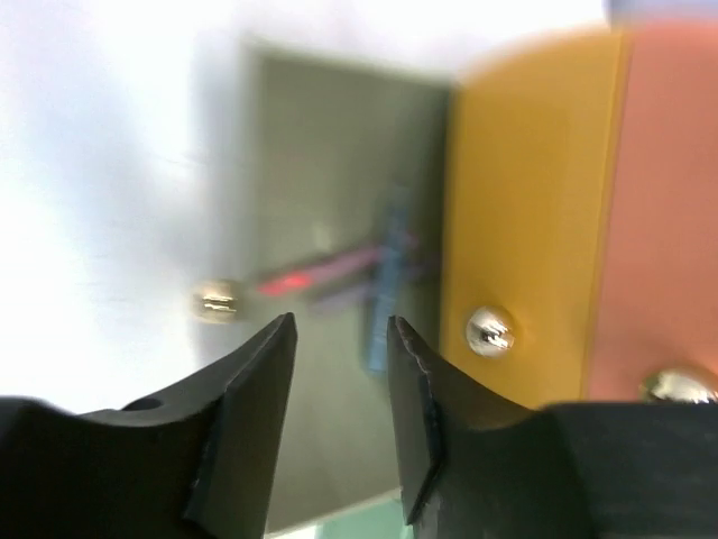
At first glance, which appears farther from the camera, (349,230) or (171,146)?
(349,230)

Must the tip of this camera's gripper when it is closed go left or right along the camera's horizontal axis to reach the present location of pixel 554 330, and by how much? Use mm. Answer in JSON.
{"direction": "right", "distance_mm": 84}

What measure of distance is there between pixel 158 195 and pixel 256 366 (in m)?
0.19

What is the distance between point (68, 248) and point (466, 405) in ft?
0.78

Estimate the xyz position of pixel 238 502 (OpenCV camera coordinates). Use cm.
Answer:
(-2.2, 4.2, 8.0)

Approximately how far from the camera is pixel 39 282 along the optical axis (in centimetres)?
23.0

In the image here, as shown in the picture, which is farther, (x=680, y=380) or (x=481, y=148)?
(x=481, y=148)

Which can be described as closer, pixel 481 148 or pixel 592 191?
pixel 592 191

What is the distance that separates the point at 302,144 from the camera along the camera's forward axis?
0.28 m

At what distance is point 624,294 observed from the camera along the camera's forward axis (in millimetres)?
150

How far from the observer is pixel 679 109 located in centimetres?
13.4

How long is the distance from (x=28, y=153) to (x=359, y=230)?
0.19 meters

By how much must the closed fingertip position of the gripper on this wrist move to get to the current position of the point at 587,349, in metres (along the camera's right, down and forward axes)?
(0.090, 0.011, 0.011)

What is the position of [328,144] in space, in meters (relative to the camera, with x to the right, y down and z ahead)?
(-0.020, -0.085, 0.285)

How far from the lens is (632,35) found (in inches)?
5.58

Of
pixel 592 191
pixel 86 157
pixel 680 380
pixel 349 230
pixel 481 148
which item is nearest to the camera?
pixel 680 380

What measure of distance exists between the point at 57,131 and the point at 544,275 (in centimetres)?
24.6

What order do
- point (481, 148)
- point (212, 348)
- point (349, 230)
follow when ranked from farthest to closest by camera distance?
point (349, 230)
point (212, 348)
point (481, 148)

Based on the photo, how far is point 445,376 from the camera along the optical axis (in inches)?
3.65

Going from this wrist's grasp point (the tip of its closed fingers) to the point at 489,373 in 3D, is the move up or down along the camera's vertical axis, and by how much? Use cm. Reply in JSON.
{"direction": "down", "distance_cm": 2.8}

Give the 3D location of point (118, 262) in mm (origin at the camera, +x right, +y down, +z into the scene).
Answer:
(-135, -8, 244)

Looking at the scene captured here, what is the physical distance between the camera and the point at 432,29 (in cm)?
30.3

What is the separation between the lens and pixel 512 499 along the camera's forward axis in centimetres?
4.2

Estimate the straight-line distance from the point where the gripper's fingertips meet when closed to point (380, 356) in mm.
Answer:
177

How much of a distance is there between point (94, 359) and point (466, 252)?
21.3 centimetres

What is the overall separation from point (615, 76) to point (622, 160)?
28 mm

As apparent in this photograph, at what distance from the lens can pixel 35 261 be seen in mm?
228
